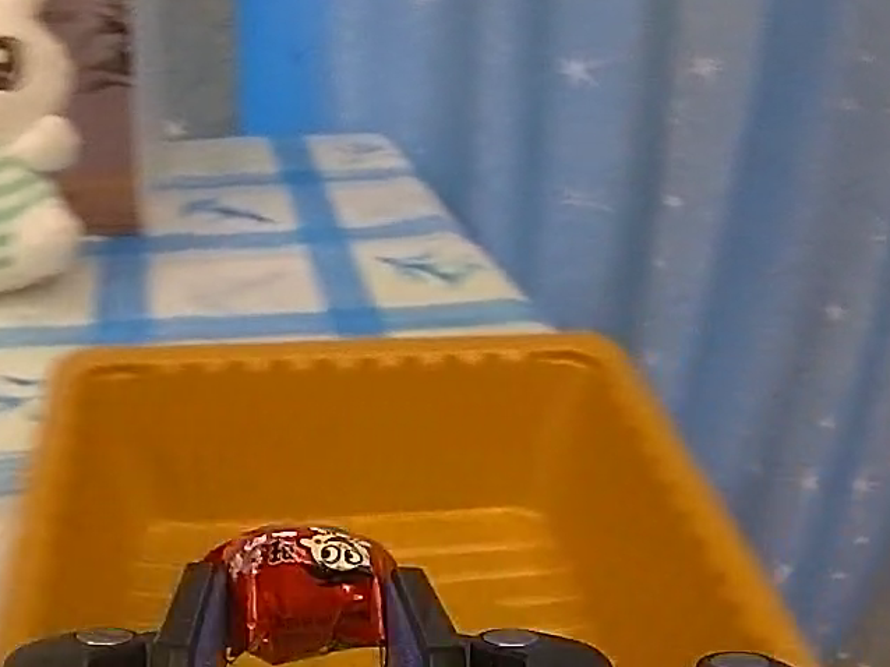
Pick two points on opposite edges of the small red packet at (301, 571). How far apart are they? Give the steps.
Actual span ≈ 1.9 cm
Endpoints: (293, 525), (316, 655)
Span in pixels = √((316 − 293)² + (655 − 525)²) = 132 px
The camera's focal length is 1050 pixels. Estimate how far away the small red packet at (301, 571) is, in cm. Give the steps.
Depth = focal length × actual span ÷ span in pixels = 1050 × 1.9 ÷ 132 = 15.1 cm
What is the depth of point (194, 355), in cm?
39.5
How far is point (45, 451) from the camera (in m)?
0.34
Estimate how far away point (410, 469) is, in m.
0.41
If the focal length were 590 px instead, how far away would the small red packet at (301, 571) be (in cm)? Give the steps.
Depth = focal length × actual span ÷ span in pixels = 590 × 1.9 ÷ 132 = 8.5 cm
